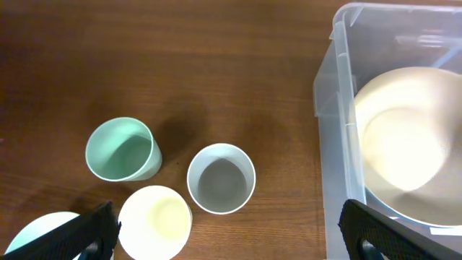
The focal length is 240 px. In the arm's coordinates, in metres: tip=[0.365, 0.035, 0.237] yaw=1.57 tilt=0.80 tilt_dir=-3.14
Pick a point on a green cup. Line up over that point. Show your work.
Green cup: at (121, 150)
Going straight down, the gripper lands at: (230, 214)
Gap right in the picture ≈ -0.157 m
Gap up in the picture ≈ 0.084 m
Picture right, in the arm's axes = (cos(yaw), sin(yaw)) = (cos(1.57), sin(1.57)) = (0.001, 1.000)
Picture up, in the arm's axes = (-sin(yaw), cos(yaw)) = (-1.000, 0.001)
Move = gap right × picture right + gap up × picture up = -0.157 × (0.001, 1.000) + 0.084 × (-1.000, 0.001) = (-0.084, -0.157) m
Target = tip + move = (0.365, 0.035) + (-0.084, -0.157) = (0.281, -0.122) m
Distance to move = √((-0.084)² + (-0.157)²) = 0.178 m
Lined up already (within 0.02 m)? 0.178 ≥ 0.02, so no
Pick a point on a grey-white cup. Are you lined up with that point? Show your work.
Grey-white cup: at (221, 178)
Going straight down, the gripper lands at: (230, 214)
Gap right in the picture ≈ -0.014 m
Gap up in the picture ≈ 0.049 m
Picture right, in the arm's axes = (cos(yaw), sin(yaw)) = (cos(1.57), sin(1.57)) = (0.001, 1.000)
Picture up, in the arm's axes = (-sin(yaw), cos(yaw)) = (-1.000, 0.001)
Move = gap right × picture right + gap up × picture up = -0.014 × (0.001, 1.000) + 0.049 × (-1.000, 0.001) = (-0.049, -0.014) m
Target = tip + move = (0.365, 0.035) + (-0.049, -0.014) = (0.316, 0.021) m
Distance to move = √((-0.049)² + (-0.014)²) = 0.051 m
Lined up (within 0.02 m)? 0.051 ≥ 0.02, so no
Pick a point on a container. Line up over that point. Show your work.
Container: at (333, 108)
Going straight down, the gripper lands at: (230, 214)
Gap right in the picture ≈ 0.119 m
Gap up in the picture ≈ 0.116 m
Picture right, in the arm's axes = (cos(yaw), sin(yaw)) = (cos(1.57), sin(1.57)) = (0.001, 1.000)
Picture up, in the arm's axes = (-sin(yaw), cos(yaw)) = (-1.000, 0.001)
Move = gap right × picture right + gap up × picture up = 0.119 × (0.001, 1.000) + 0.116 × (-1.000, 0.001) = (-0.116, 0.119) m
Target = tip + move = (0.365, 0.035) + (-0.116, 0.119) = (0.249, 0.154) m
Distance to move = √((-0.116)² + 0.119²) = 0.166 m
Lined up already (within 0.02 m)? 0.166 ≥ 0.02, so no
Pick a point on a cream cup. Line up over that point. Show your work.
Cream cup: at (154, 221)
Going straight down, the gripper lands at: (230, 214)
Gap right in the picture ≈ -0.102 m
Gap up in the picture ≈ -0.010 m
Picture right, in the arm's axes = (cos(yaw), sin(yaw)) = (cos(1.57), sin(1.57)) = (0.001, 1.000)
Picture up, in the arm's axes = (-sin(yaw), cos(yaw)) = (-1.000, 0.001)
Move = gap right × picture right + gap up × picture up = -0.102 × (0.001, 1.000) + (-0.010) × (-1.000, 0.001) = (0.010, -0.102) m
Target = tip + move = (0.365, 0.035) + (0.010, -0.102) = (0.375, -0.067) m
Distance to move = √(0.010² + (-0.102)²) = 0.102 m
Lined up already (within 0.02 m)? 0.102 ≥ 0.02, so no
